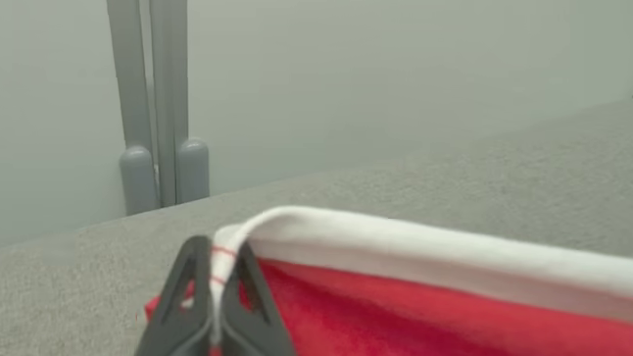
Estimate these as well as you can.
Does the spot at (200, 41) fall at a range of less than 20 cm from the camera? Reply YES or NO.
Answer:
NO.
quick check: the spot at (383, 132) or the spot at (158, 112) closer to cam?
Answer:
spot at (158, 112)
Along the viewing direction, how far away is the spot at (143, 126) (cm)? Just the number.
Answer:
51.9
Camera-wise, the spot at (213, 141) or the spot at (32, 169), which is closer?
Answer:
spot at (32, 169)
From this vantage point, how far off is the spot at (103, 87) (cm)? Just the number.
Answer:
47.1
